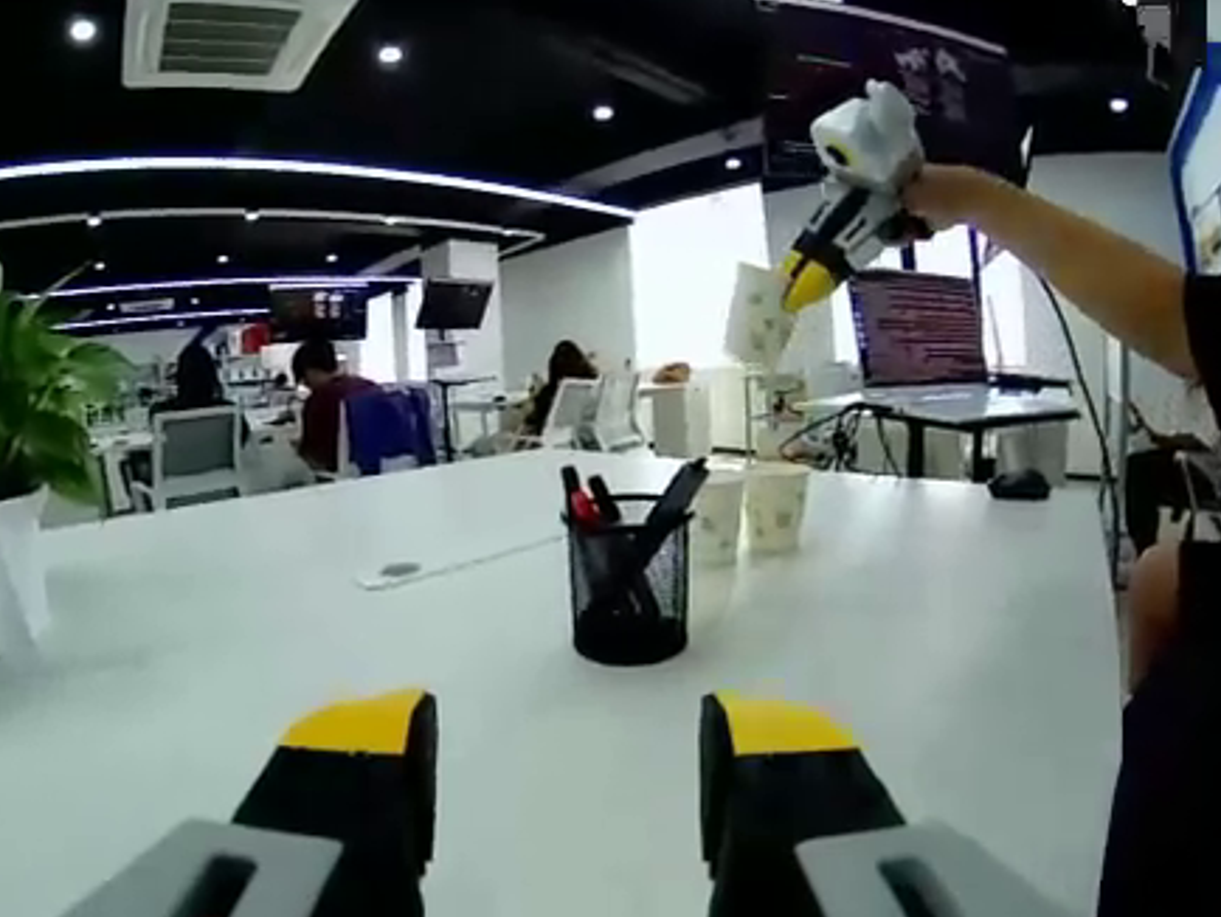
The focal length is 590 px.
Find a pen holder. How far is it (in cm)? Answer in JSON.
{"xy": [631, 611], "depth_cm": 36.2}
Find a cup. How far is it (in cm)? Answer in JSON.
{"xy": [775, 485], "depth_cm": 53.8}
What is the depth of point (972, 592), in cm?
39.5
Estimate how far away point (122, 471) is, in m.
2.775
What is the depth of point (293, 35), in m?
1.939
